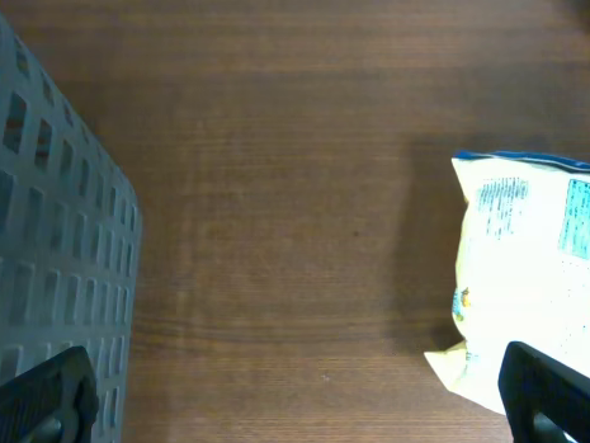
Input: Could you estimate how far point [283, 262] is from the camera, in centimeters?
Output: 38.0 cm
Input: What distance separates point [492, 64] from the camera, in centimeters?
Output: 41.9 cm
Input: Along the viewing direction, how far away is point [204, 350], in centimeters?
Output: 36.4 cm
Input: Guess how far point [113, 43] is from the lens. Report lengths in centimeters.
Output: 45.2 cm
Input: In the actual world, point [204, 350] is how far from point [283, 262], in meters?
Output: 0.105 m
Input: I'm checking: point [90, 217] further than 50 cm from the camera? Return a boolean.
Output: false
